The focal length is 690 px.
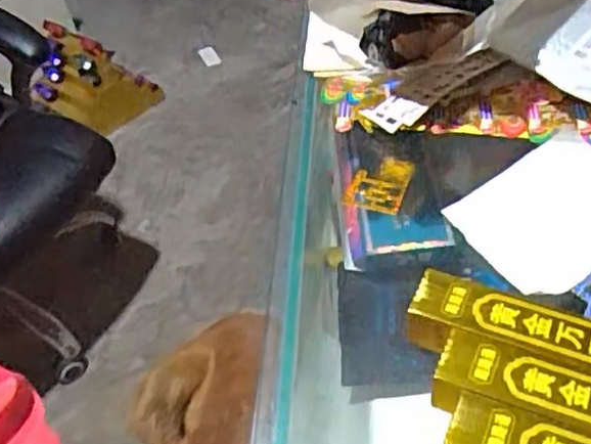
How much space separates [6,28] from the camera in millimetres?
1401

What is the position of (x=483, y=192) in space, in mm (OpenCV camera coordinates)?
(173, -27, 620)

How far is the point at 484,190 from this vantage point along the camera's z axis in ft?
2.042

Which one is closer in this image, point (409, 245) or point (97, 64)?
point (409, 245)

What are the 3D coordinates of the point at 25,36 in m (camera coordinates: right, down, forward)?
(-0.533, -0.372, 1.427)

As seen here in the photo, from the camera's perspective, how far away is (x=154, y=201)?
201.0 centimetres

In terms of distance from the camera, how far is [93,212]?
1814 millimetres

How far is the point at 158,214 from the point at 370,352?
1.291 m

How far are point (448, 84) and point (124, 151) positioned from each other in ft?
5.145

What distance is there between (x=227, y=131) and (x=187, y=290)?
666 mm

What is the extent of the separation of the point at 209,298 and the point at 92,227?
34.8 centimetres

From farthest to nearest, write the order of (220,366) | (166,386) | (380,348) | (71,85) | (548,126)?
(71,85) → (220,366) → (166,386) → (380,348) → (548,126)

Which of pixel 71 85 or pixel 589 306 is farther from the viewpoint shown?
pixel 71 85

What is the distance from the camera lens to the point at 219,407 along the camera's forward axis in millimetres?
1290

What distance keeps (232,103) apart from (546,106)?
5.543ft

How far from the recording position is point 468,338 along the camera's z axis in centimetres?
48.2

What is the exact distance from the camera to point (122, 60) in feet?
7.667

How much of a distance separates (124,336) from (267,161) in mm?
678

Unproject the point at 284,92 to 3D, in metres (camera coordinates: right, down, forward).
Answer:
(-0.032, -0.416, 2.209)

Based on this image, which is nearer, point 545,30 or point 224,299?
point 545,30

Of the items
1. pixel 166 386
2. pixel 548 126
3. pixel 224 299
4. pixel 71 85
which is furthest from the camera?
pixel 71 85

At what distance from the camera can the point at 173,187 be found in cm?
205.4

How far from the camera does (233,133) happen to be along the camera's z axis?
2.224 metres
